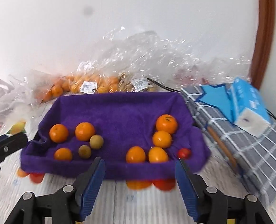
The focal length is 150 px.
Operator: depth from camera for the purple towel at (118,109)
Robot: 362 mm from the camera.
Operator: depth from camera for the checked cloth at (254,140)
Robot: 254 mm from the camera.
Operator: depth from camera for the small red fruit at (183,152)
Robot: 235 mm from the camera.
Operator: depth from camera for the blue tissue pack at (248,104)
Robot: 248 mm from the camera.
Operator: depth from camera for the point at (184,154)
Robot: 232 mm from the camera.
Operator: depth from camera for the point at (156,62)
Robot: 436 mm from the camera.
